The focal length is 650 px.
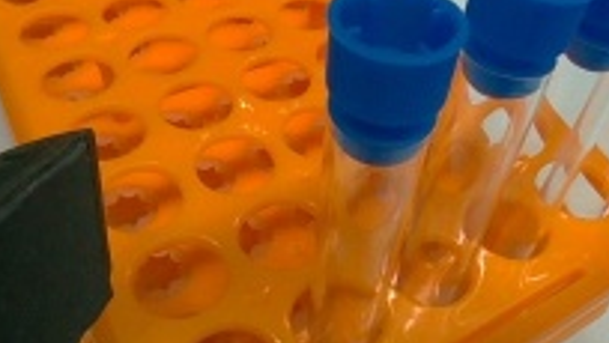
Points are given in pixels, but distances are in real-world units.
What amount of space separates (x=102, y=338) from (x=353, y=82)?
3.14 inches

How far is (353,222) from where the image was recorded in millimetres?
95

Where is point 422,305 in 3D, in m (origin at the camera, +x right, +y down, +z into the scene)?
(0.024, 0.026, 0.129)

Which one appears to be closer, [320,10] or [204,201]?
[204,201]

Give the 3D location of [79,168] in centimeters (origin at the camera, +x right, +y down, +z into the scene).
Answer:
(-2.7, -0.1, 8.2)

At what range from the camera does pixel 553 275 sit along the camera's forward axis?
0.13m

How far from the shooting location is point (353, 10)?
0.07m

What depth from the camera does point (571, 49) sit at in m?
0.10

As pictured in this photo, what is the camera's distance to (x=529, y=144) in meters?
0.12

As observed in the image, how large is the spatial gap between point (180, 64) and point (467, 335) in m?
0.10

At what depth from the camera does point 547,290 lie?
5.24 inches

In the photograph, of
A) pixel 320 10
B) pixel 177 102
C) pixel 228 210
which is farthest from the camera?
pixel 320 10

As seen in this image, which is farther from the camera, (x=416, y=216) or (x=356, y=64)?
(x=416, y=216)

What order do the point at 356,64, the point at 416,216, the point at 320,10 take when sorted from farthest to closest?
1. the point at 320,10
2. the point at 416,216
3. the point at 356,64

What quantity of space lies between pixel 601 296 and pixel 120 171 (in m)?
0.11

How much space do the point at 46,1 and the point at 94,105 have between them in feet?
0.17

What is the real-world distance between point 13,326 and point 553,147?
0.302ft

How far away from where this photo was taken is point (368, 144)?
8.0cm

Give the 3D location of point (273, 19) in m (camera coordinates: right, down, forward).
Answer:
(-0.009, -0.045, 0.190)

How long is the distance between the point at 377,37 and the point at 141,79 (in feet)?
0.35

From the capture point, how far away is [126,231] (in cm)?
14.0

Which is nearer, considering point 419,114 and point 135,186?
point 419,114

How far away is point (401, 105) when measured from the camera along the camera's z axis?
0.07m
